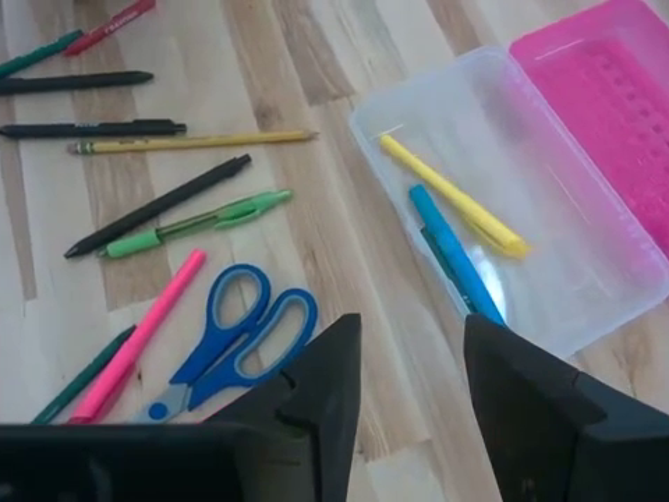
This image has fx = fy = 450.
Q1. If every pixel's y were replaced by height minus y, which side would the yellow pen near (495, 232) land on, right or left?
A1. right

Q2. If you guide a person facing the camera toward the blue pen near (439, 229) by clock directions, with 12 straight ahead, is it closer to 3 o'clock or 9 o'clock?
A2. 9 o'clock

Q3. To slide the pink pen near (108, 388) toward the centre of the photo, which side of it should I push, right or left?
A3. left

Q4. Someone behind the camera is looking at the pink pen near (108, 388). Which way should they turn their head to see the blue pen near (439, 229), right or left?
A4. right

Q5. If this photo were flipped vertically, which side would the yellow pen near (495, 232) be on, right or left?
A5. right

Q6. If rows were numbered upward starting from the bottom edge, which of the blue pen near (439, 229) or the pink pen near (108, 388) would be in a lower-numbered row?
A6. the pink pen

